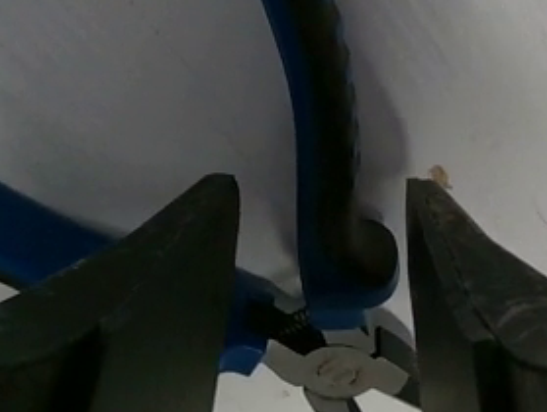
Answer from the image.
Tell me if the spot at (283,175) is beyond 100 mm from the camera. Yes
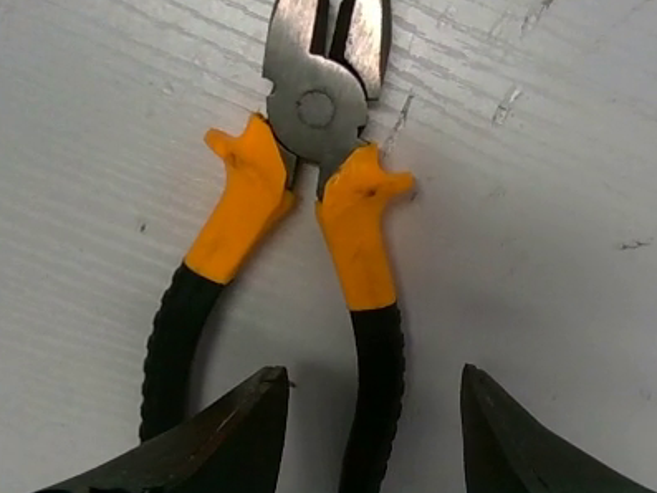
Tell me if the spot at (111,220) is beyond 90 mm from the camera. Yes
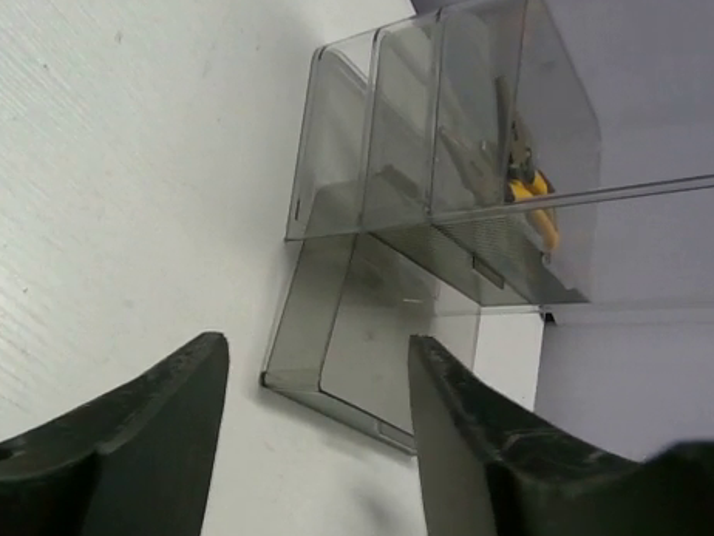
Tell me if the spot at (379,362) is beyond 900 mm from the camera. No
